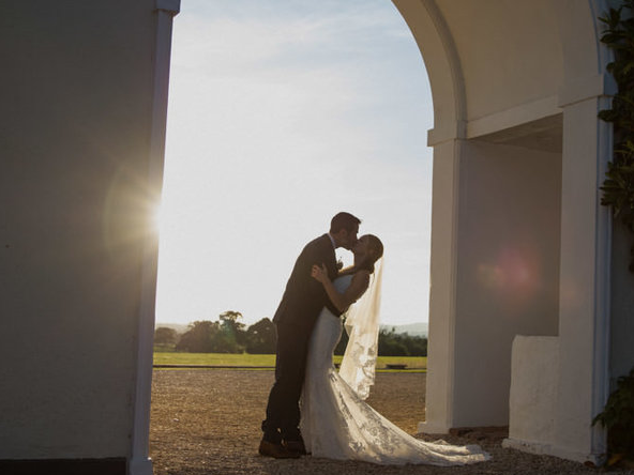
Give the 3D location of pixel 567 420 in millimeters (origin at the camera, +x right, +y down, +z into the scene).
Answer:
(1849, 1358, 6676)

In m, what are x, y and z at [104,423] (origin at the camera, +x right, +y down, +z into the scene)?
(-1.21, 1.06, 5.36)

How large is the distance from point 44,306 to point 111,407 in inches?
27.2

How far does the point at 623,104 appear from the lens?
663cm

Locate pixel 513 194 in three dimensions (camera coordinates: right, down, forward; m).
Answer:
(1.81, -0.40, 8.33)

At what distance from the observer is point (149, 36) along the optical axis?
5.59 meters

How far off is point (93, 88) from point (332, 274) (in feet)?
7.41

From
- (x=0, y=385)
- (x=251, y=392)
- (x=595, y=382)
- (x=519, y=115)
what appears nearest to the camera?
(x=0, y=385)

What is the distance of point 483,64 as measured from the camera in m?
8.09

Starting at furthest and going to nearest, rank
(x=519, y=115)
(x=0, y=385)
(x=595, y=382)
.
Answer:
(x=519, y=115) → (x=595, y=382) → (x=0, y=385)

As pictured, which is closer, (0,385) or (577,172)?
(0,385)

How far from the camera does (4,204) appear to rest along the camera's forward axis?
17.2ft

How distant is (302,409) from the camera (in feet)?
22.0

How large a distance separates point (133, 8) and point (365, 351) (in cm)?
326

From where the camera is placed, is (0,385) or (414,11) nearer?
(0,385)

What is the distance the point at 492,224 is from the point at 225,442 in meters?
3.07

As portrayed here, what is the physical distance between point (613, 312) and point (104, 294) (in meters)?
3.57

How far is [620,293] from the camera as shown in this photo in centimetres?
660

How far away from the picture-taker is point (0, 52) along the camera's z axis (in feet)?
17.4

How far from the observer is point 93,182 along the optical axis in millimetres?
5444

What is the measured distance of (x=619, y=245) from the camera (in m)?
6.62

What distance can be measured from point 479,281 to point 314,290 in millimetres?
2037

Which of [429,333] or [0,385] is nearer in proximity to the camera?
[0,385]
